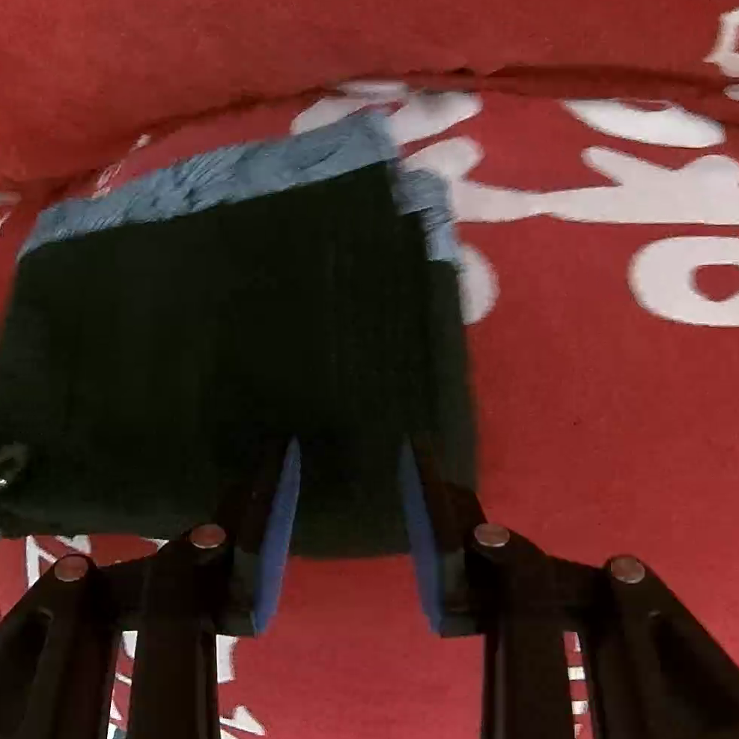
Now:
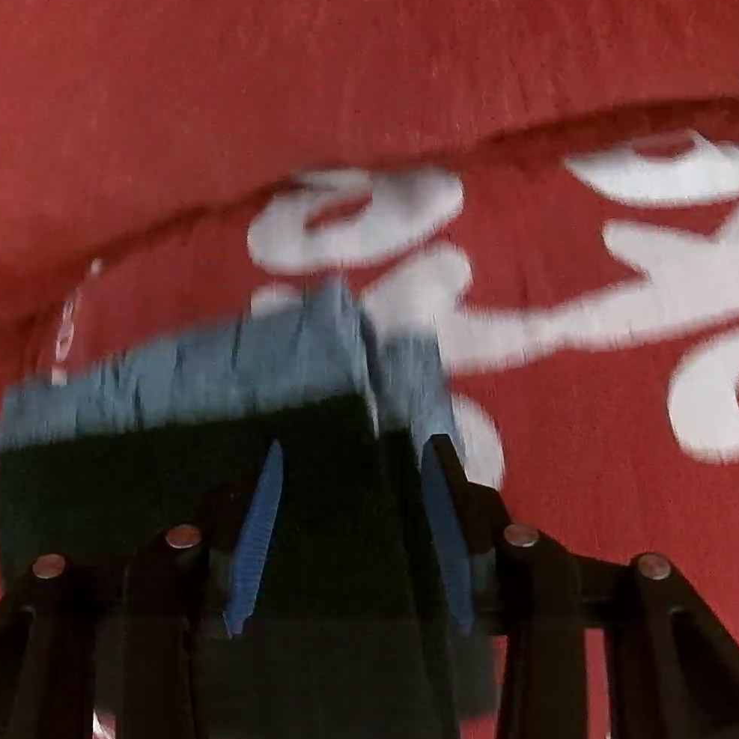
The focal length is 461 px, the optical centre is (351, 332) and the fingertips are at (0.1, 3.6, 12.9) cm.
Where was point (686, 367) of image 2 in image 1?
[648, 252]
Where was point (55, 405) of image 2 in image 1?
[100, 206]
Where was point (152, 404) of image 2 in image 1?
[208, 190]
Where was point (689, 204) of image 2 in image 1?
[659, 145]
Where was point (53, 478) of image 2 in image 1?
[89, 271]
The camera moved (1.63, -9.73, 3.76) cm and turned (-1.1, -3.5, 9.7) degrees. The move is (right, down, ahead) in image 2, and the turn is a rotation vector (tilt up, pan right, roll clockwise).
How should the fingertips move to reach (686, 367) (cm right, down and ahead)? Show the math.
Match in image 1: (648, 252)
Lens distortion: too large to triangulate
Estimated depth ≈ 17.3 cm
Right of the camera ≈ 15.6 cm
Down from the camera ≈ 1.6 cm
From the fingertips = (right, down, depth) - fingertips = (15.6, 1.6, 17.3) - (0.1, 3.6, 12.9) = (15.5, -2.0, 4.4) cm
Would the fingertips close on that exact spot? no
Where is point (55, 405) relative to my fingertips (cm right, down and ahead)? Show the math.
Match in image 1: (100, 206)
Lens distortion: too large to triangulate
Estimated depth ≈ 21.2 cm
Right of the camera ≈ -16.1 cm
Down from the camera ≈ 4.0 cm
From the fingertips = (right, down, depth) - fingertips = (-16.1, 4.0, 21.2) - (0.1, 3.6, 12.9) = (-16.2, 0.4, 8.3) cm
Would the fingertips close on that exact spot? no
